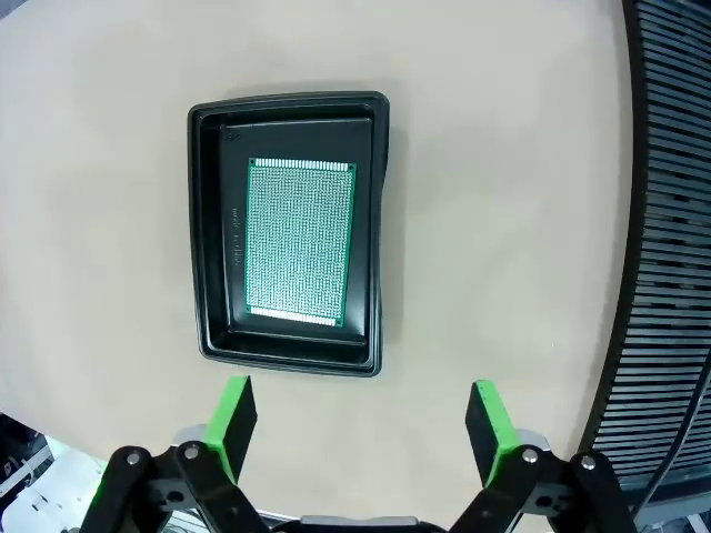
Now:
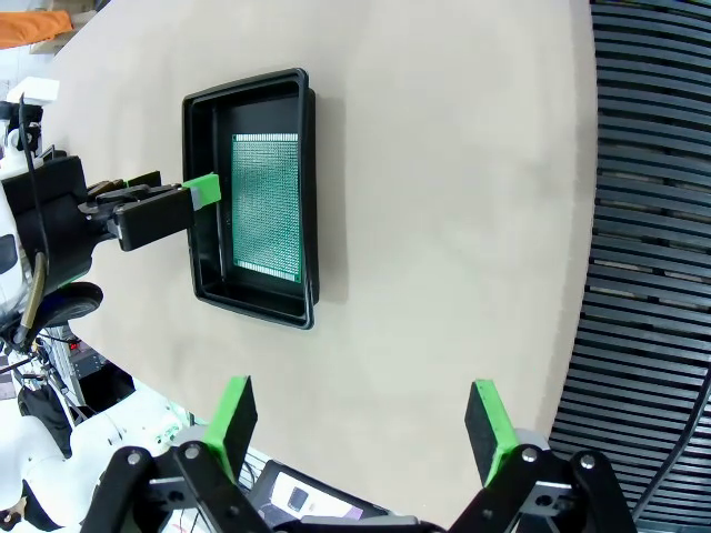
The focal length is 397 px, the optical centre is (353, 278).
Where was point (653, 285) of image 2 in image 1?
[671, 295]
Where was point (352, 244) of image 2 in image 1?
[411, 282]
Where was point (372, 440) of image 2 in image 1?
[417, 472]
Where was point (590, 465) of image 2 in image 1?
on the gripper
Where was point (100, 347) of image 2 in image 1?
[22, 414]
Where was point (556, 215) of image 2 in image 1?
[600, 247]
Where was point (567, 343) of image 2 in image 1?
[604, 348]
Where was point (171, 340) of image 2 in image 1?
[136, 404]
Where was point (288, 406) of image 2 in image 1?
[312, 459]
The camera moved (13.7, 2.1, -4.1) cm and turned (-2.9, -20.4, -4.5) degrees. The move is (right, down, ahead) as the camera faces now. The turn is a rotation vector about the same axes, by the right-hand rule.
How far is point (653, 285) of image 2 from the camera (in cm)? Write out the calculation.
Same point in image 1: (671, 295)
Lens distortion: too large to triangulate
Depth ≈ 17.4 cm
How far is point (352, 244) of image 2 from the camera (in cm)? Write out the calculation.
Same point in image 1: (411, 282)
Lens distortion: small
Without the rotation = (411, 282) rotated by (2.9, 20.4, 4.5) degrees = (571, 272)
Shift in x = 571 - 352 = 219 px
Pixels from centre = 571 - 353 = 218 px
Depth = (focal length × move right - pixels from centre × move ahead) / shift = (397 × 13.7 - 218 × (-4.1)) / 219 = (5438.9 - (-893.8)) / 219 = 6332.7 / 219 = 28.9 cm
